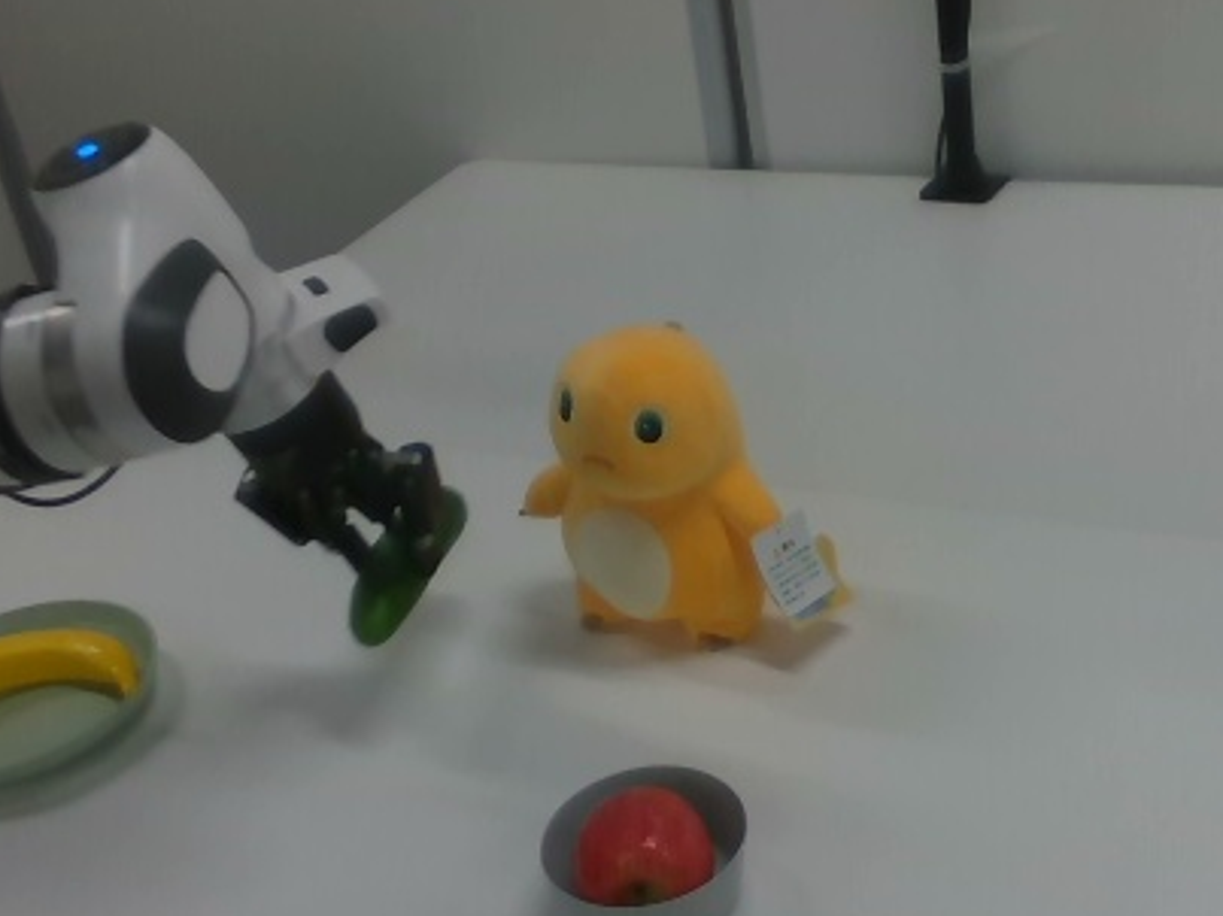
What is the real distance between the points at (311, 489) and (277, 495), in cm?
4.2
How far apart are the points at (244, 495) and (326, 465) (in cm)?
9.3
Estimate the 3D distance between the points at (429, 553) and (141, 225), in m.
0.32
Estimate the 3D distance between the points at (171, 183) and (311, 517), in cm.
26.5
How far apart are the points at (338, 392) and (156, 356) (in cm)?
19.2
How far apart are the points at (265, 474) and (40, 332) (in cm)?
20.1
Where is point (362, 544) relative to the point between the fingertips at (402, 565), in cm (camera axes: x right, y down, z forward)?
-2.6, -1.4, 0.0
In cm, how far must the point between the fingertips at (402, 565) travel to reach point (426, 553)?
3.6
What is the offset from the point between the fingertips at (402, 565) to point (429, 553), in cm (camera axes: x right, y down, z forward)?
2.2, -0.8, -2.9
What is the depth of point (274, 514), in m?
1.19
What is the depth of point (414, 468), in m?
1.13
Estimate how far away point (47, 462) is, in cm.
96.6
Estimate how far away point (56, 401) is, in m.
0.94
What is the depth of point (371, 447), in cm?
114.1
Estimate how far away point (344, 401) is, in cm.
111.8
